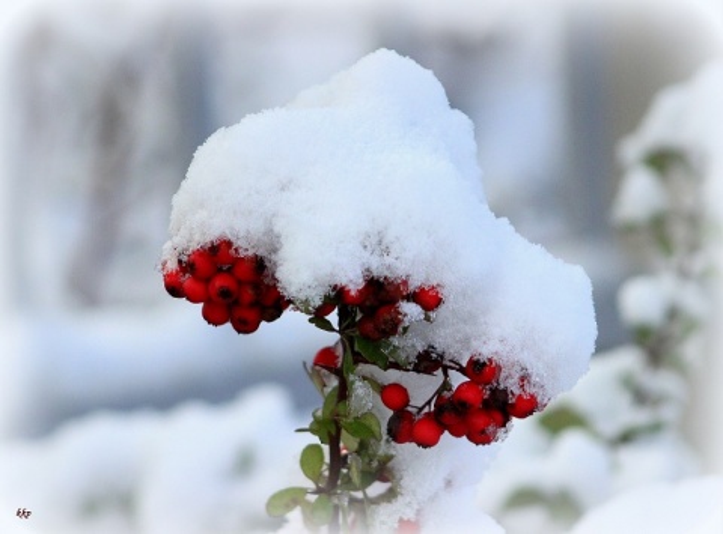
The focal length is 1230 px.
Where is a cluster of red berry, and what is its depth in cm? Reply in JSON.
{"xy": [458, 408], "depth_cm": 30.0}
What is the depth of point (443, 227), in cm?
29.3
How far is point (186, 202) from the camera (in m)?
0.30
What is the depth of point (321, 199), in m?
0.29
